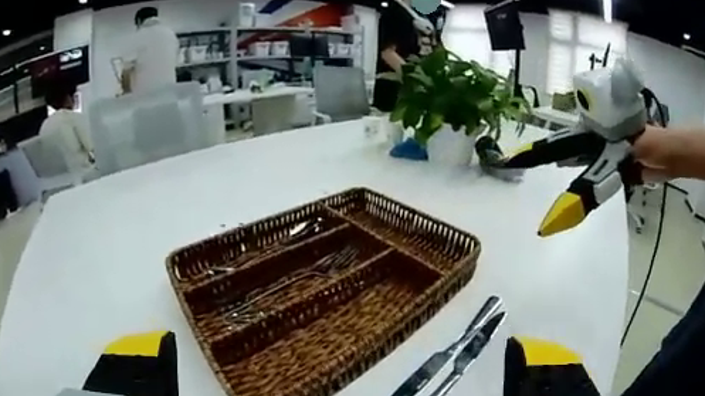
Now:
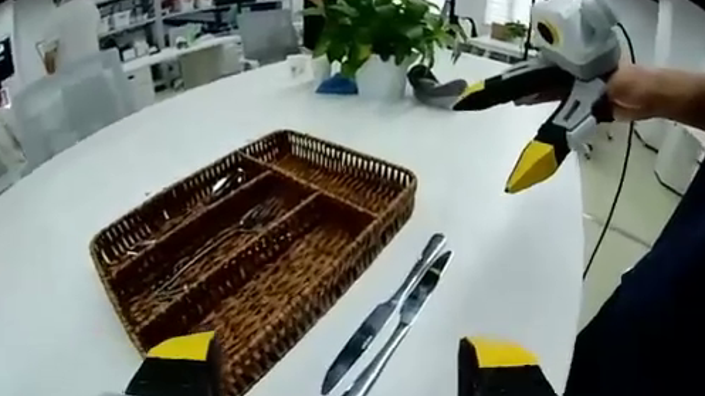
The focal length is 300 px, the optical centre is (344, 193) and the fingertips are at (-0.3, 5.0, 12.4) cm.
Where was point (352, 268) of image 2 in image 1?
[417, 318]
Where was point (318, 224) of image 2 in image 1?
[387, 277]
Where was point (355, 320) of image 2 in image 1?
[413, 365]
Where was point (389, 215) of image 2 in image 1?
[454, 274]
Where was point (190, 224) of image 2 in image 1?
[268, 260]
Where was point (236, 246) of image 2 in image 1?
[310, 286]
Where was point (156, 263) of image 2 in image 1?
[231, 288]
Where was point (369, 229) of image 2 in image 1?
[437, 284]
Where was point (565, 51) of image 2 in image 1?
[596, 116]
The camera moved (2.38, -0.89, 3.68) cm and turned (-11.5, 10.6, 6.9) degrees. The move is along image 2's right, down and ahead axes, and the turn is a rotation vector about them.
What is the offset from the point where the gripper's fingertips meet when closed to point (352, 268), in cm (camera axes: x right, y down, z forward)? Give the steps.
In image 1: (417, 318)
Lens distortion: too large to triangulate
Estimated depth ≈ 28.1 cm
Right of the camera ≈ 0.8 cm
Down from the camera ≈ 7.3 cm
Offset = (right, down, depth) - fingertips = (0.8, 7.3, 28.1) - (-0.3, 5.0, 12.4) = (1.1, 2.3, 15.7) cm
Would the fingertips close on that exact spot? no
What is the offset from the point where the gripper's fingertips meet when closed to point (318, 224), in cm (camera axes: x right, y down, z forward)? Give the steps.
In image 1: (387, 277)
Lens distortion: too large to triangulate
Estimated depth ≈ 35.2 cm
Right of the camera ≈ -3.1 cm
Down from the camera ≈ 3.8 cm
Offset = (right, down, depth) - fingertips = (-3.1, 3.8, 35.2) - (-0.3, 5.0, 12.4) = (-2.8, -1.2, 22.8) cm
Would the fingertips close on that exact spot? no
